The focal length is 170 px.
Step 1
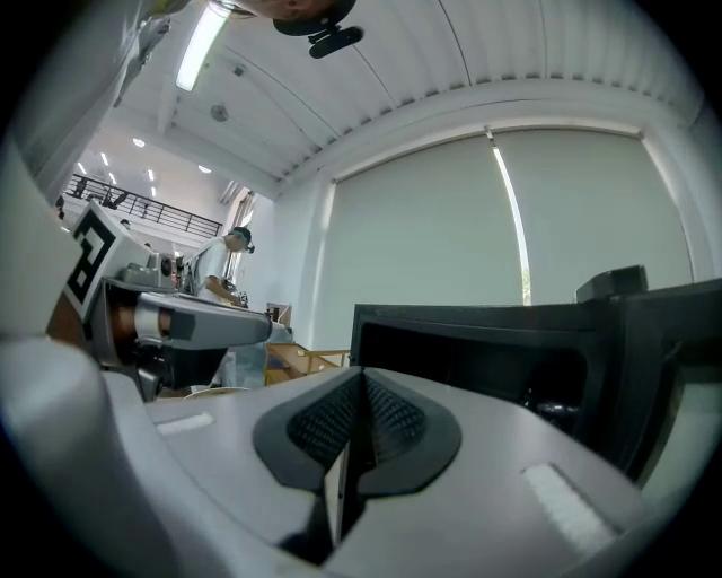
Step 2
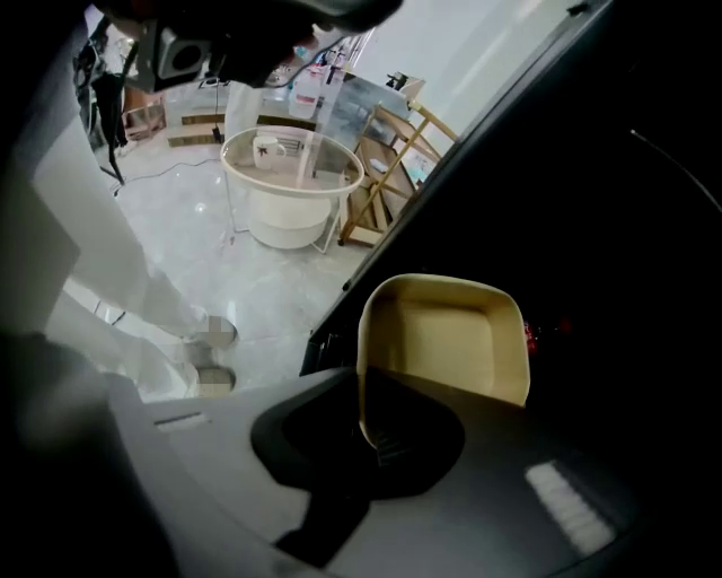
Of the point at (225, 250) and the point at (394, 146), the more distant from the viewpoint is the point at (394, 146).
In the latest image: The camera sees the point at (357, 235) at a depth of 1.02 m.
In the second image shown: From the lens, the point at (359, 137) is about 1.03 m away.
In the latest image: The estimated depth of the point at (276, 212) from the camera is 0.71 m.
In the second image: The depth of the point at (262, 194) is 0.59 m.
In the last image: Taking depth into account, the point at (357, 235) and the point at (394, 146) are 0.79 m apart.
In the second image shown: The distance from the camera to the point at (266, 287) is 0.76 m.
